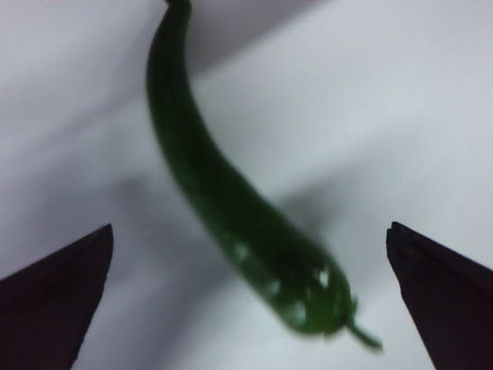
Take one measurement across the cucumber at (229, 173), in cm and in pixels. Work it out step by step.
Physical span ≈ 14.6 cm
Edge pixels: (153, 36), (320, 335)
Span in the image = √((320 - 153)² + (335 - 36)²) = 342 px
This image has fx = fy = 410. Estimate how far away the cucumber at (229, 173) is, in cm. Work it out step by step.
Distance from the camera = focal length · physical span / span in the image = 410 · 14.6 / 342 = 17.5 cm
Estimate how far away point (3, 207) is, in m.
0.19
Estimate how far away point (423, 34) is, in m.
0.21
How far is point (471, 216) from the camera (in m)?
0.20
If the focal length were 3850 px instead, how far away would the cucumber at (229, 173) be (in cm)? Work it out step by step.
Distance from the camera = focal length · physical span / span in the image = 3850 · 14.6 / 342 = 164.4 cm
